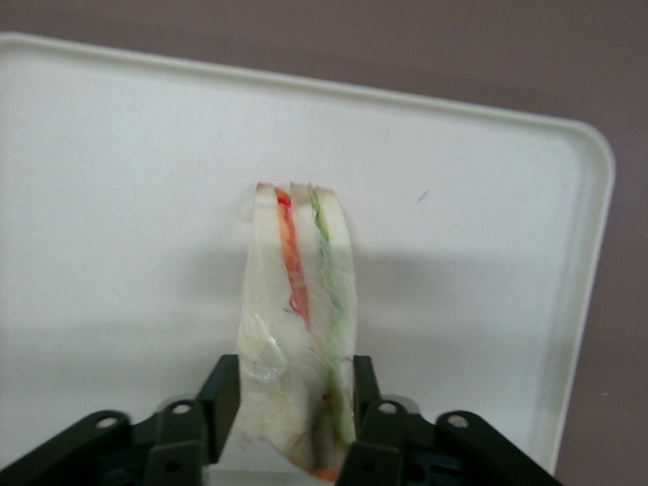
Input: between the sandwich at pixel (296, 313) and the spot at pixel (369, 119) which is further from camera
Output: the spot at pixel (369, 119)
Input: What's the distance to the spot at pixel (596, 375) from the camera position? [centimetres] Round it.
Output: 28 cm
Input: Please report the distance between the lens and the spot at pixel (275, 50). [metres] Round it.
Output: 0.23 m
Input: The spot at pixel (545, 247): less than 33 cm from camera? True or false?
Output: true
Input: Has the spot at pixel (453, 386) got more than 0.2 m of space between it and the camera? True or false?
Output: true
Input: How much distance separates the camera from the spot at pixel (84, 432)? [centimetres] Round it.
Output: 10 cm
